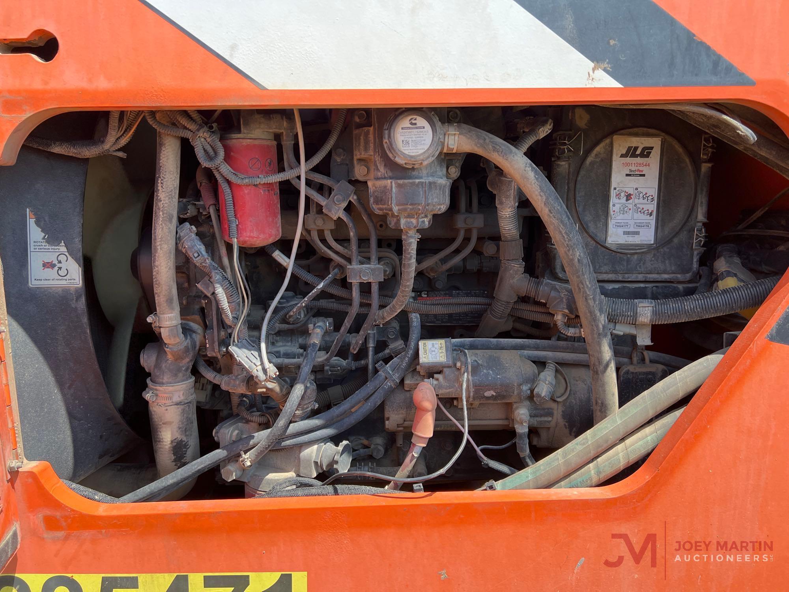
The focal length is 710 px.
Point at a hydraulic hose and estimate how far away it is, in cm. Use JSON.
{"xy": [258, 437], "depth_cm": 108.9}
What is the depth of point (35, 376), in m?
1.02
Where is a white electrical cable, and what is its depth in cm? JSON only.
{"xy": [296, 241], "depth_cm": 106.0}
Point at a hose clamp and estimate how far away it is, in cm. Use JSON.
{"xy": [170, 391], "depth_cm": 110.6}
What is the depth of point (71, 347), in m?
1.05
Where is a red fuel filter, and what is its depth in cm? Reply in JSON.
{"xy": [252, 195], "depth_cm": 104.7}
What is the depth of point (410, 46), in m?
0.89
